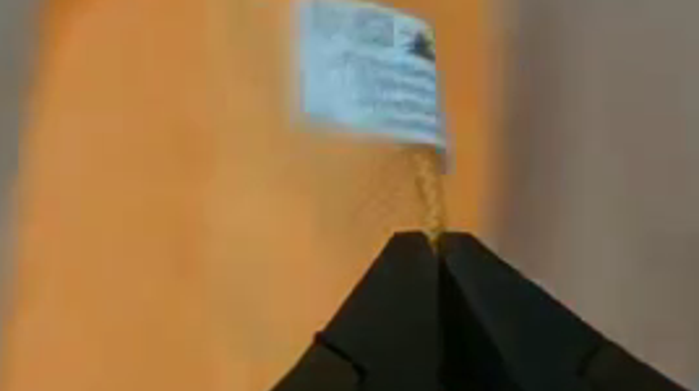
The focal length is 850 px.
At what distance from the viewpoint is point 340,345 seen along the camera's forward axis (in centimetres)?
7.5

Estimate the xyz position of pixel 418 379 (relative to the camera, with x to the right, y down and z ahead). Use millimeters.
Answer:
(6, 15, 69)

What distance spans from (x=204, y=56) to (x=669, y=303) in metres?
0.204

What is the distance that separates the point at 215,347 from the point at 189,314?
0.016m

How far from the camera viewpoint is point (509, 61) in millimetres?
341

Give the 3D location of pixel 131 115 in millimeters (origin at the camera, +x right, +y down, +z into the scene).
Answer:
(-88, -33, 341)

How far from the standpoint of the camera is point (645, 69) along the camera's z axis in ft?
1.103

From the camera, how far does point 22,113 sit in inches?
13.57

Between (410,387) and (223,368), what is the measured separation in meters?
0.236

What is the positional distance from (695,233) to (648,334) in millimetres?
43

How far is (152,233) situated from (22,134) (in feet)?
0.242

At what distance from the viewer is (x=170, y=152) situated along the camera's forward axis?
1.090 ft

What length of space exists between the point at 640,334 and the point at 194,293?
0.513 feet

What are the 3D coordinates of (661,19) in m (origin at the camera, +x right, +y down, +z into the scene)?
(0.130, -0.074, 0.346)

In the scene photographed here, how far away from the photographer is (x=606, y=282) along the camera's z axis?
300mm

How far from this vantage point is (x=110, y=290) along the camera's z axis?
1.015 feet

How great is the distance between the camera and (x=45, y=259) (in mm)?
316

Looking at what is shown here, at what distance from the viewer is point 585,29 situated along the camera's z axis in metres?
0.345
